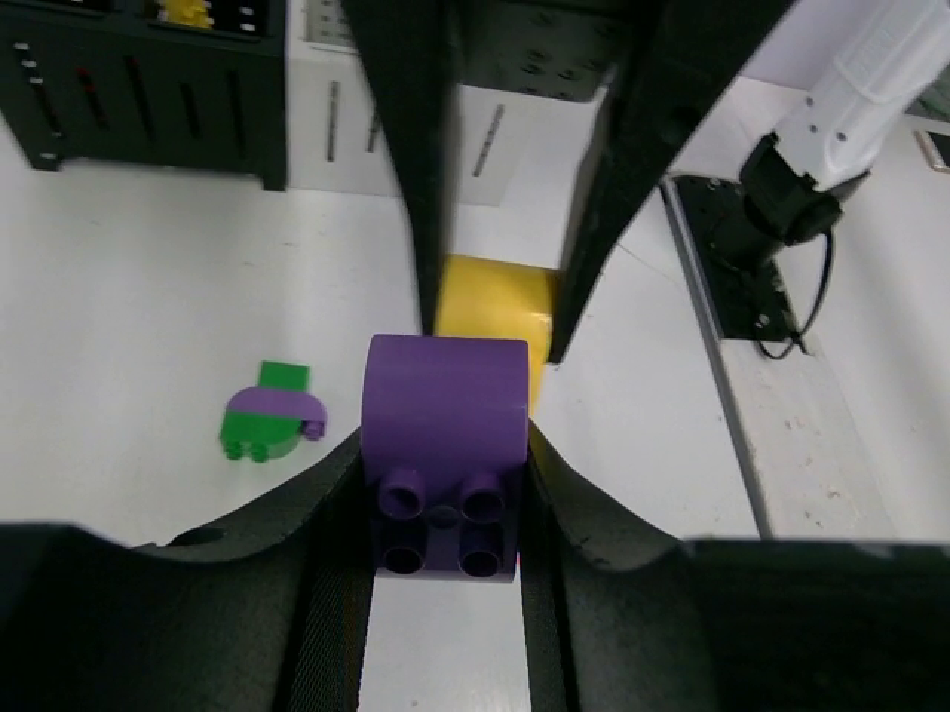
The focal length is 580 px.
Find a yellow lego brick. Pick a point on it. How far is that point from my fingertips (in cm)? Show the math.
Where the fingertips would meet: at (449, 428), depth: about 14.9 cm
Yellow lego brick: at (490, 300), depth: about 16.0 cm
Forward = object depth - fingertip depth = 16.0 - 14.9 = 1.1 cm
Right of the fingertips: about 1.1 cm
Down from the fingertips: about -3.4 cm
Straight-line distance = sqrt(forward^2 + right^2 + down^2) = sqrt(1.1^2 + 1.1^2 + (-3.4)^2) = 3.7 cm
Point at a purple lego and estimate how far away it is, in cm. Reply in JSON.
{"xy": [443, 433], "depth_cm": 10.7}
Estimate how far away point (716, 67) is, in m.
0.10
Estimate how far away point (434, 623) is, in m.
0.37
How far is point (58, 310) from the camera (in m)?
0.40
